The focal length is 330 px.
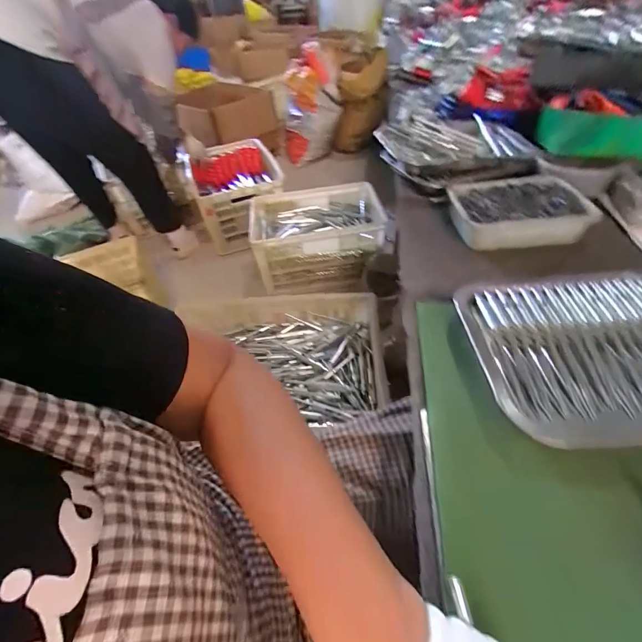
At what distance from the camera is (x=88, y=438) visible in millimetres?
151

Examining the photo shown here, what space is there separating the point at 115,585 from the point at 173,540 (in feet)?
0.098

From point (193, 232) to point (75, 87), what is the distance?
580 mm

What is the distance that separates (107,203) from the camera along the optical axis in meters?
1.434

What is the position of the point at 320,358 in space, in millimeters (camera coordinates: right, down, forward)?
(-1, 90, 793)

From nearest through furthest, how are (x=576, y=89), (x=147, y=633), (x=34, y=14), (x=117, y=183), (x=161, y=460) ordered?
(x=147, y=633) → (x=161, y=460) → (x=576, y=89) → (x=34, y=14) → (x=117, y=183)

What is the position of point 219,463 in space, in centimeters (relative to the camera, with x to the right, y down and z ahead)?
(-7.2, 10.2, 23.7)

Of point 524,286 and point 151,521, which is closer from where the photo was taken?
point 151,521

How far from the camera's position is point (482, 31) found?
4.532ft

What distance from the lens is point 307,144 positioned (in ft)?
6.420

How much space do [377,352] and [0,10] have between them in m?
1.145

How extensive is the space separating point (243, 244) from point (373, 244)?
61.6cm

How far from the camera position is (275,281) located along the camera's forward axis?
1225 mm

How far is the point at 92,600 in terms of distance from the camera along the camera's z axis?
0.122 m

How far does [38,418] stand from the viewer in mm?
138

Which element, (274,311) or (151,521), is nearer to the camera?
(151,521)

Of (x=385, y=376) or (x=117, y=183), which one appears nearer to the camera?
(x=385, y=376)

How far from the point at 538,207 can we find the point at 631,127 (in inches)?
8.55

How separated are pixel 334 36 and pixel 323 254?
149.8cm

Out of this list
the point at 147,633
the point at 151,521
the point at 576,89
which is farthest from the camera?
the point at 576,89

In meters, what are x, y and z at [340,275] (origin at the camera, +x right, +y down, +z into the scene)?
(0.073, -0.168, 1.235)

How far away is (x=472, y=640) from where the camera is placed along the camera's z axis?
6.43 inches

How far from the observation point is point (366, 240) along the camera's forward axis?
1.145 metres
